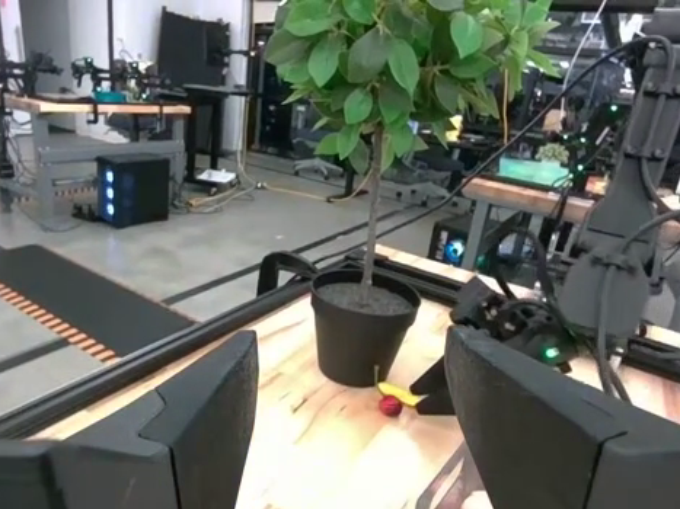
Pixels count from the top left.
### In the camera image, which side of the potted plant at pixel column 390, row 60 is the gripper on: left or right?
left

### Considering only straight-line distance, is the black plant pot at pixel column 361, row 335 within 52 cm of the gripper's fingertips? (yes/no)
yes

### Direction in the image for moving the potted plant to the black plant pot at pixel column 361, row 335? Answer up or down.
down

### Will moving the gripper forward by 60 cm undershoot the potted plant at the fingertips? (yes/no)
no

